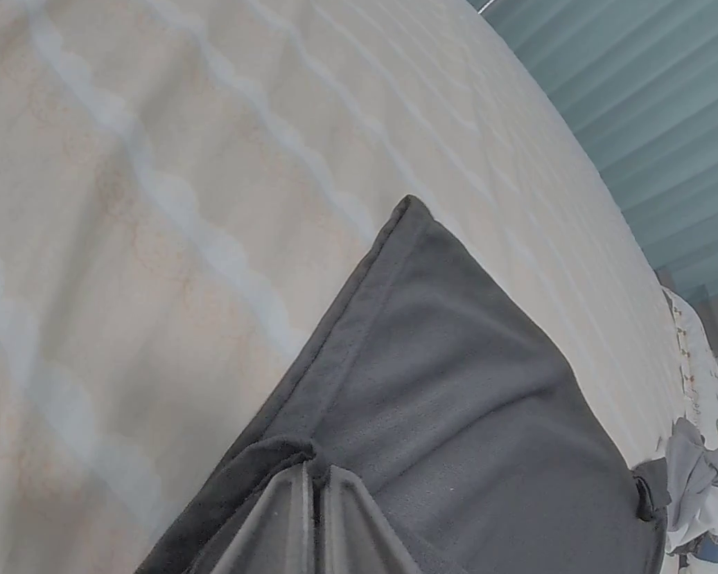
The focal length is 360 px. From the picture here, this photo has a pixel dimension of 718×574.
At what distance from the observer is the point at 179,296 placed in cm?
11.6

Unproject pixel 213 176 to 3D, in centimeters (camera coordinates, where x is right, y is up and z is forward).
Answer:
(-6.1, 4.8, 14.2)

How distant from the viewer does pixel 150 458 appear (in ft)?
0.300

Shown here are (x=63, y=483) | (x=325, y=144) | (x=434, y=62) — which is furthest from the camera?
(x=434, y=62)

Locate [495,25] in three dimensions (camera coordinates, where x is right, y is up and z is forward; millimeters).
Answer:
(538, 978, 1152)

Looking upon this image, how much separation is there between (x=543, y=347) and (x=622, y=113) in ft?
4.714

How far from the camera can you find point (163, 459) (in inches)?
3.69

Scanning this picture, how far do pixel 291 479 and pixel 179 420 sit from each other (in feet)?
0.153

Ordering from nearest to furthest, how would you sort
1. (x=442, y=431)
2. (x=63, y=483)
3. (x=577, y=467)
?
(x=63, y=483) → (x=442, y=431) → (x=577, y=467)

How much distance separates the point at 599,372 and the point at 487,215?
0.230 metres

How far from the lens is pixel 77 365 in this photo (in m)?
0.087

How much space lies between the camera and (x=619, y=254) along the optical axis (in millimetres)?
699

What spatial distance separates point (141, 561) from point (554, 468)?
0.244 meters

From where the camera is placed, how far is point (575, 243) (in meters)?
0.458

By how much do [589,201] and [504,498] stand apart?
27.41 inches

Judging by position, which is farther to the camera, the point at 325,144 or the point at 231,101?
the point at 325,144

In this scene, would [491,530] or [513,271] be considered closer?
[491,530]

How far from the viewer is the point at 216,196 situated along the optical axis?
14.0 centimetres

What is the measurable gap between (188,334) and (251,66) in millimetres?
161

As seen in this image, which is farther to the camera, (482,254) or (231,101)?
(482,254)

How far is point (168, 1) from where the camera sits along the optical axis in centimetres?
16.1

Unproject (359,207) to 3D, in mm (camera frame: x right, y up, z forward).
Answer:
(1, 43, 194)

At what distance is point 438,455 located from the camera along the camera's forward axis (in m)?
0.157
